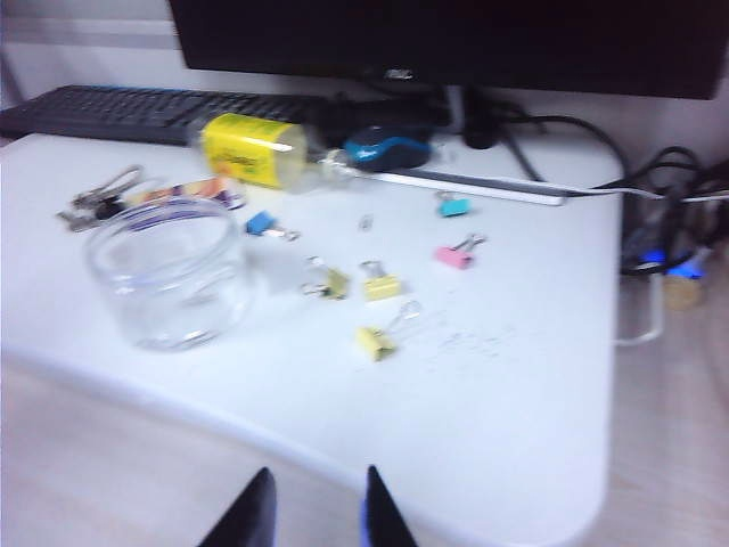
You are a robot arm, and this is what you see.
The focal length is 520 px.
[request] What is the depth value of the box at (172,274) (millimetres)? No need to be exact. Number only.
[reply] 353
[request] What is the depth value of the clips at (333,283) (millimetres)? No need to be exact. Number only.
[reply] 398
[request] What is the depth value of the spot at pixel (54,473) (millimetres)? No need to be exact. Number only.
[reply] 357
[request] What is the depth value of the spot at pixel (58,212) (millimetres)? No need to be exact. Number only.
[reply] 525
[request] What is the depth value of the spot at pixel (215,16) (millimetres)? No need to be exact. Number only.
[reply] 556
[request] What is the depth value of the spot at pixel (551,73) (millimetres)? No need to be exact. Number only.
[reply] 459
